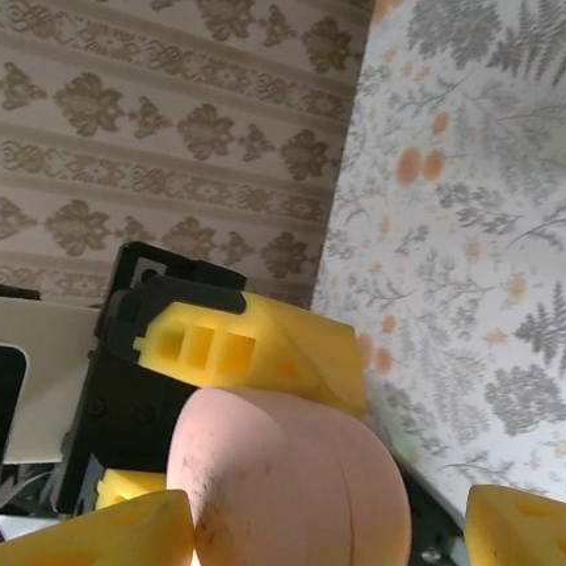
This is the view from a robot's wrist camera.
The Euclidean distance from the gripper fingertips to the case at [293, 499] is 0.7 inches.
